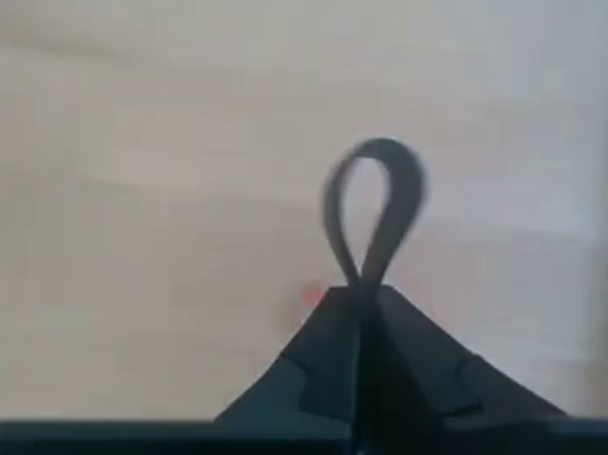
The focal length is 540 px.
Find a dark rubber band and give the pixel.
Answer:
(371,229)

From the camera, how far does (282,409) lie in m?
0.061

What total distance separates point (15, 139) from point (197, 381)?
108 mm

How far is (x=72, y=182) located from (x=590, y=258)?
18.8cm

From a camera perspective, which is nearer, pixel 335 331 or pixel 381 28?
pixel 335 331

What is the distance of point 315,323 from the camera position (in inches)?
3.46

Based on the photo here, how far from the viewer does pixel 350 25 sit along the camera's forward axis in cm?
19.2

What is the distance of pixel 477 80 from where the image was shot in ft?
0.633

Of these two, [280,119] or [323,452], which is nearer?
[323,452]

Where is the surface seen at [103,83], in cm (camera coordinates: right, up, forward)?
(-7.1, 5.1, 19.1)

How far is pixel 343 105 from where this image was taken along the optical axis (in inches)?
7.57

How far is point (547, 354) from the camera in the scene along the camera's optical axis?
194mm

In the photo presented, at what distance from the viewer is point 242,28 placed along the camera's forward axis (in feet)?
0.628

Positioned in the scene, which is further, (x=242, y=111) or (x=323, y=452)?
(x=242, y=111)

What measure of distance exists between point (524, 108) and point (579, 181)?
3.3 centimetres

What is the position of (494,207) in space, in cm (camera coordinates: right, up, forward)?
(6.8, 0.7, 19.3)

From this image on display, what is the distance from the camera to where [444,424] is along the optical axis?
5.9cm

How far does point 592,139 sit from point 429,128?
0.059 metres
